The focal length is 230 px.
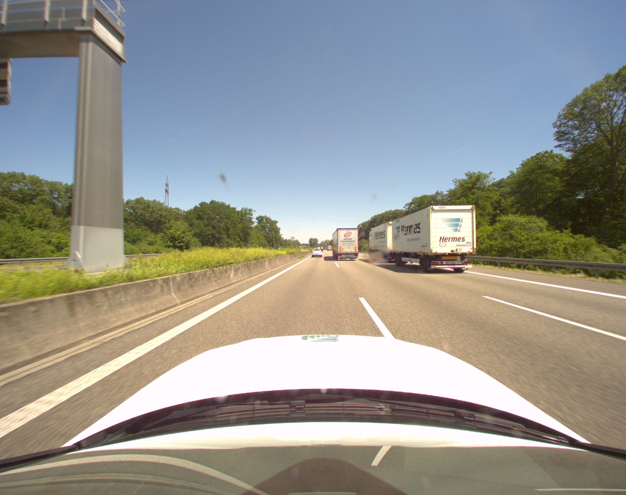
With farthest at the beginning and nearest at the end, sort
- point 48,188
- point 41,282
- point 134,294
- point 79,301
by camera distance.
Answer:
point 48,188
point 134,294
point 79,301
point 41,282

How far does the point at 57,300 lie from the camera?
148 inches

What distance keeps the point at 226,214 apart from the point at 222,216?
2698mm

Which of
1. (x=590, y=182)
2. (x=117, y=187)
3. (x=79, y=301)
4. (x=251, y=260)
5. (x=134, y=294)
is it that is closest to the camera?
(x=79, y=301)

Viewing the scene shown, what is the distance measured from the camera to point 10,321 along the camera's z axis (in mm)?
3167

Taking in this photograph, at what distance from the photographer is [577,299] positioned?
6474 millimetres

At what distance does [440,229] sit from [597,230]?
34.5 m

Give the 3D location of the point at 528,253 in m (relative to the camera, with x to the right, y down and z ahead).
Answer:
(16.19, 0.59, 17.96)

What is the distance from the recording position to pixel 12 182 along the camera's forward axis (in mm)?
57348

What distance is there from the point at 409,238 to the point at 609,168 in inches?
1372

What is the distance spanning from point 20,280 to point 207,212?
60371mm

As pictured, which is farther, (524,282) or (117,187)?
(524,282)

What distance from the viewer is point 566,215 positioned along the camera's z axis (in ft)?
131

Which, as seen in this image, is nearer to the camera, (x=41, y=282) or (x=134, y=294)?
(x=41, y=282)

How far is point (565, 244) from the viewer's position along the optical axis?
17043 millimetres

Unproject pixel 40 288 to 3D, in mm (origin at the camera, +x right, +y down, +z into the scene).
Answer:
(-4482, 674, 3798)

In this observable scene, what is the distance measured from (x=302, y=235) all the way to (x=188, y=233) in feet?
78.2

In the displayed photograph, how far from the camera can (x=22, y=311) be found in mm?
3322

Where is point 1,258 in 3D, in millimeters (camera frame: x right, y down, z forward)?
(-26077, 1009, 19320)

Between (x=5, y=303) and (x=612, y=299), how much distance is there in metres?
13.0

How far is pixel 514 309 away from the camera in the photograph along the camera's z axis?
5.52m

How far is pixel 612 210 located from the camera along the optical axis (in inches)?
1537

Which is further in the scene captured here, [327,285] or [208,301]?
[327,285]
